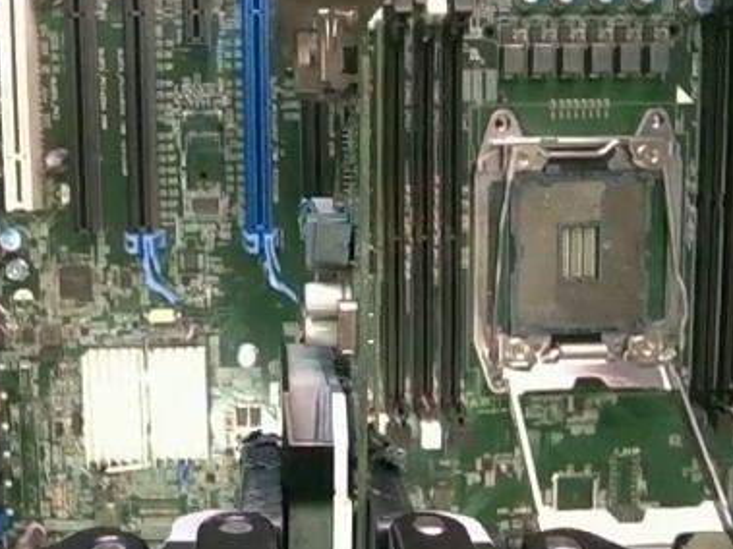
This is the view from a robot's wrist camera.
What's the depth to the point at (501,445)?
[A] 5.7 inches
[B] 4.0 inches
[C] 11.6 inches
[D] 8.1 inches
[C]
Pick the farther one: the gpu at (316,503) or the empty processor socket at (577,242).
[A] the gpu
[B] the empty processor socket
[B]
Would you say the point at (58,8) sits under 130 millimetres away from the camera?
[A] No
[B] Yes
[A]
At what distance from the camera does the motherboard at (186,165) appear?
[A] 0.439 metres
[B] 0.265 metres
[B]
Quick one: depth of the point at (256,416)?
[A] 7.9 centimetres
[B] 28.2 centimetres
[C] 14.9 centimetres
[B]
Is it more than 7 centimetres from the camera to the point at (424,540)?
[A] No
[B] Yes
[B]
